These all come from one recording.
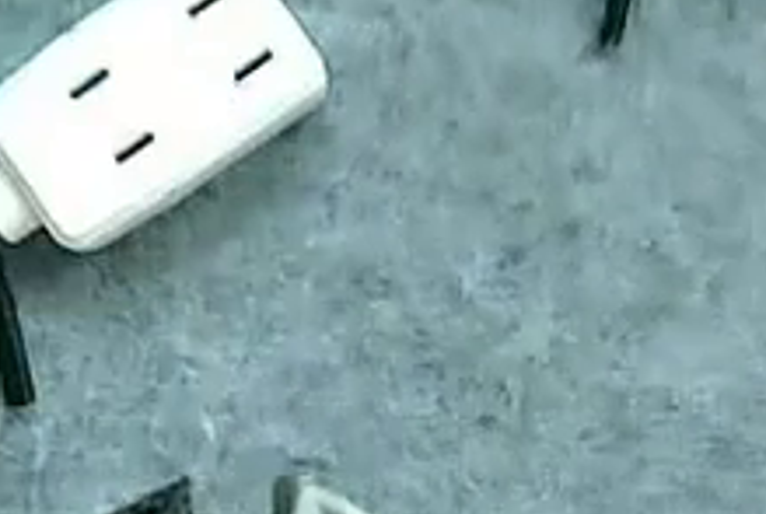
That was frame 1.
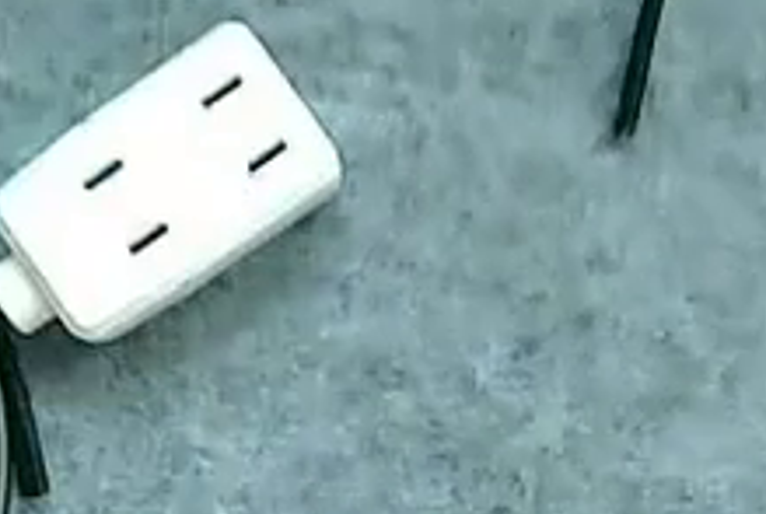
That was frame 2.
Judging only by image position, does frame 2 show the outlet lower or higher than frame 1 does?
lower
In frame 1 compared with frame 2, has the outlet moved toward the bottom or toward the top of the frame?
toward the top
